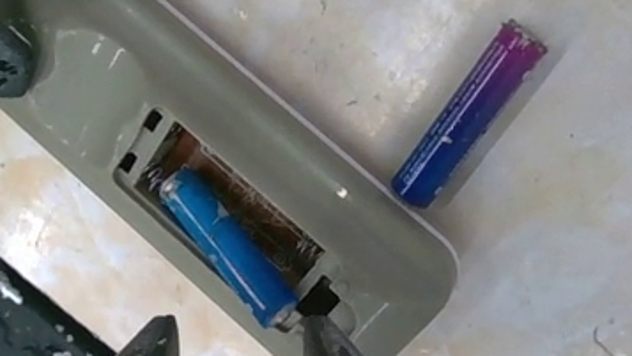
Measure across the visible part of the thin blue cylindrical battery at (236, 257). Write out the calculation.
Real span: about 4.2 cm
Edges: (171, 178), (286, 317)
Span in pixels = sqrt((286 - 171)^2 + (317 - 178)^2) = 180 px
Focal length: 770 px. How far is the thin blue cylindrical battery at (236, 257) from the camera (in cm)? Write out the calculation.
Depth = focal length * real span / span in pixels = 770 * 4.2 / 180 = 18.0 cm
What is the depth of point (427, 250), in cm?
17.0
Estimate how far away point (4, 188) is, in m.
0.226
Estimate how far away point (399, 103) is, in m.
0.174
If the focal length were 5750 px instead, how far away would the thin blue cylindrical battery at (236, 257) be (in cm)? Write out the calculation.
Depth = focal length * real span / span in pixels = 5750 * 4.2 / 180 = 134.2 cm
